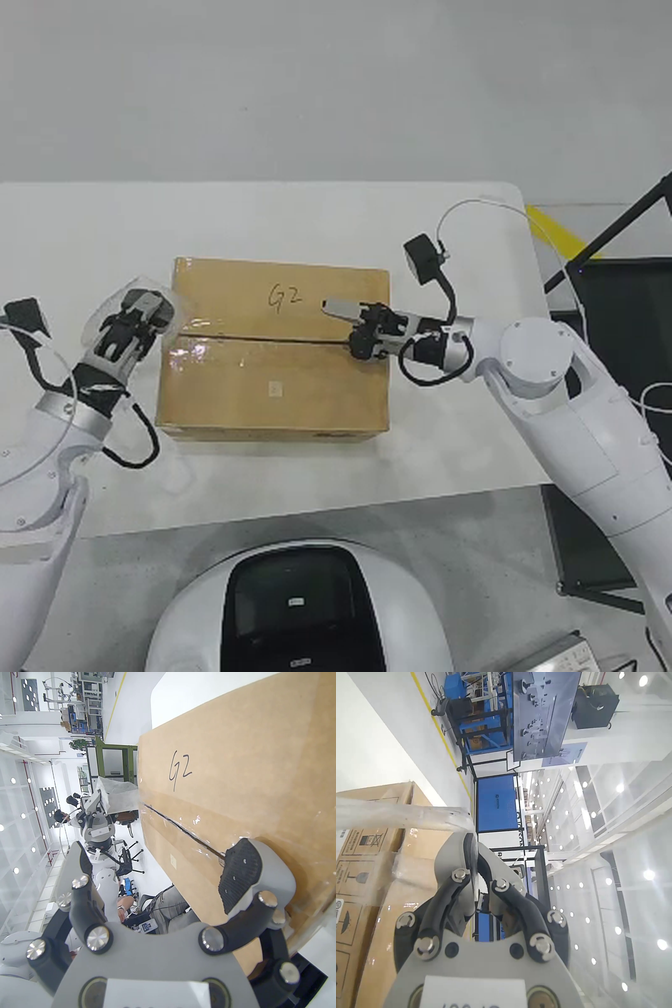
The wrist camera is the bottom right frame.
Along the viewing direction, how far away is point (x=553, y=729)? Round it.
243 cm
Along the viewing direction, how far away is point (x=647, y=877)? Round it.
399 cm
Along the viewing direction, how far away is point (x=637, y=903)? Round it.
403 cm
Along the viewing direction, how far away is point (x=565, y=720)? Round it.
232 cm
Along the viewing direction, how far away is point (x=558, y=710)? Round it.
217 cm
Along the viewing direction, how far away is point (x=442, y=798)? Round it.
206 cm
